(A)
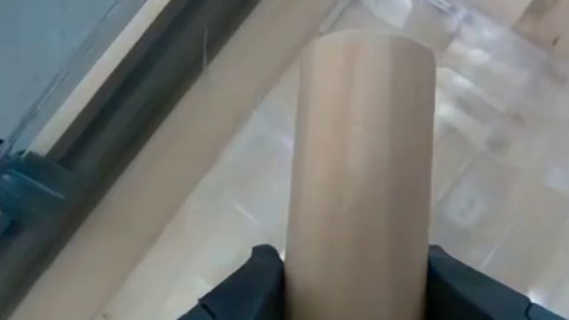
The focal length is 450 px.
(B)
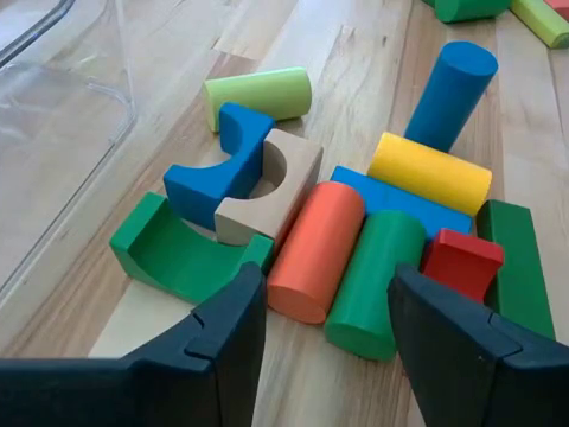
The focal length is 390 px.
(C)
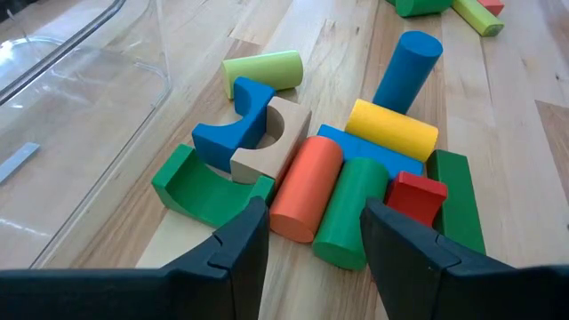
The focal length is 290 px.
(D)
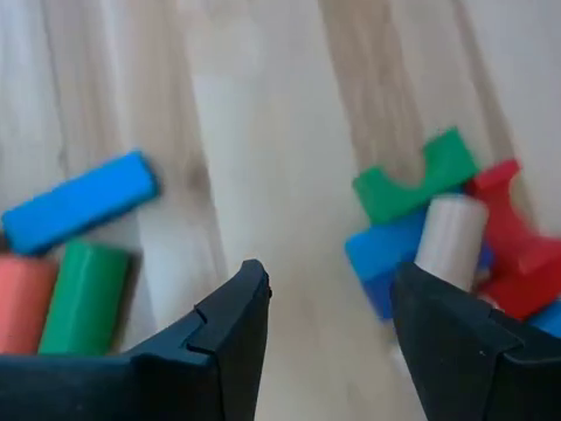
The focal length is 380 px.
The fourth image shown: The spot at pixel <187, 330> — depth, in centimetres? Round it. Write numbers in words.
Seven centimetres
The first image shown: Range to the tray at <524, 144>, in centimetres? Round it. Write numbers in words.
Seventeen centimetres
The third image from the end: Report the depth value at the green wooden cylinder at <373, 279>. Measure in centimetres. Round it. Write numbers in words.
Fifteen centimetres
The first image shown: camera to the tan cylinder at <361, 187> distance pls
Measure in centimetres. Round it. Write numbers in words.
Eight centimetres
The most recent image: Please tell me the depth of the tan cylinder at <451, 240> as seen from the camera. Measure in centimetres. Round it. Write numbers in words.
Eighteen centimetres
